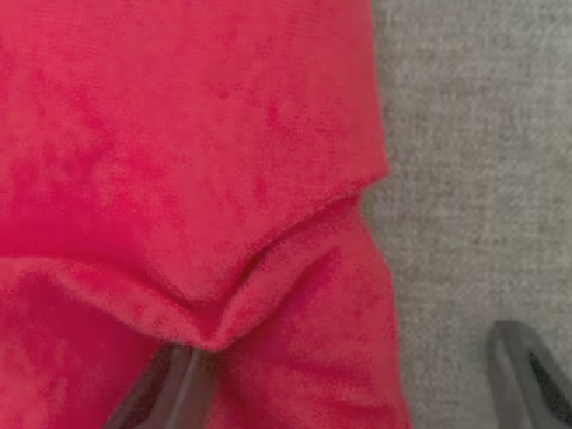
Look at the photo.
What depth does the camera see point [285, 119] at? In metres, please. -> 0.101
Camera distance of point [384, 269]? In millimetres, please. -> 102
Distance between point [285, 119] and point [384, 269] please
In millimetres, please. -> 26
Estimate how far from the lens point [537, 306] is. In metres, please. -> 0.099
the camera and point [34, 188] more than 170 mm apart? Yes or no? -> no
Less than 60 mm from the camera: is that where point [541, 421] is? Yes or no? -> no
